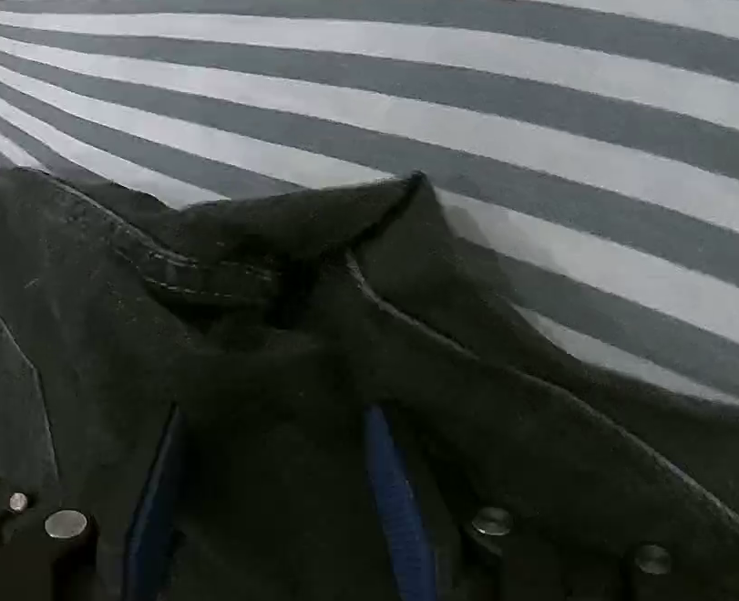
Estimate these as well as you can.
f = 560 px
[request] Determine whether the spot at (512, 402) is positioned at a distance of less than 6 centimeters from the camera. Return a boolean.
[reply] false
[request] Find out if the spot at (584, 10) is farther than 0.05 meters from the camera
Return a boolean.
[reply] true
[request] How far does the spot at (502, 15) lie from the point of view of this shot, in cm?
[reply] Roughly 9.7 centimeters from the viewpoint.
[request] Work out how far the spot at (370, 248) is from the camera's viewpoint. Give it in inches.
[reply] Maybe 4.4 inches.
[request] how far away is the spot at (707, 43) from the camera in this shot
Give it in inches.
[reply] The spot at (707, 43) sits about 3.0 inches away.
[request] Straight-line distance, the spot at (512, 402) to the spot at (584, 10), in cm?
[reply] Around 7.2 centimeters, point to point.
